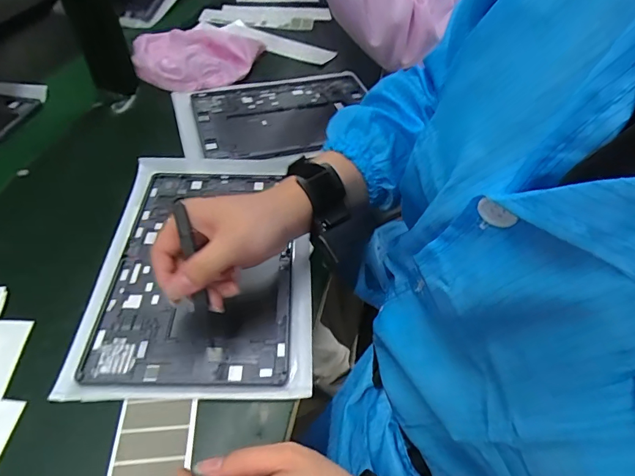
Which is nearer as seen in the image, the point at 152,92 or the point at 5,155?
the point at 5,155

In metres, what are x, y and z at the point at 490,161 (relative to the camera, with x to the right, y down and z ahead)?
(0.090, -0.040, 0.219)

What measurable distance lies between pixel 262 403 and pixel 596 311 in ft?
0.797

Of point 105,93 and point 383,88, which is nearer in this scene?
point 383,88

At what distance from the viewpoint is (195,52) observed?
65.5 cm

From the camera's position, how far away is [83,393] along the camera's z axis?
1.068 ft

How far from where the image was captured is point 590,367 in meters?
0.174

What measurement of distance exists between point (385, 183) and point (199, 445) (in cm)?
26.8

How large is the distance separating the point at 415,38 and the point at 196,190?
0.362 meters

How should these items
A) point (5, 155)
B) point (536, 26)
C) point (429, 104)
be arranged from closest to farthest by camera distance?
point (536, 26)
point (429, 104)
point (5, 155)

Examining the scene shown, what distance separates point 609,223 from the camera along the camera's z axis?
0.520 feet

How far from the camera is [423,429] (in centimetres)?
32.8

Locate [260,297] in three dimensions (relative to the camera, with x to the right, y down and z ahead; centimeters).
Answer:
(-5.6, 5.8, 41.0)

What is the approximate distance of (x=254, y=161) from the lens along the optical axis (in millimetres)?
513

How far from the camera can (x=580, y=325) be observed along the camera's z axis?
0.175 metres

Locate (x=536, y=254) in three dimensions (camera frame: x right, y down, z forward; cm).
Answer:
(10.2, 0.8, 19.5)

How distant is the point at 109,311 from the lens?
0.375 meters

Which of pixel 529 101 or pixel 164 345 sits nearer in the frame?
pixel 529 101

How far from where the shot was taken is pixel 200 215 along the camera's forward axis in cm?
32.2

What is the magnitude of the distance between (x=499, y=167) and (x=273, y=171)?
13.09 inches

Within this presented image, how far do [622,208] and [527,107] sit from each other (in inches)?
3.00

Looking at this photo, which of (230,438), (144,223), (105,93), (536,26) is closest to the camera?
(536,26)
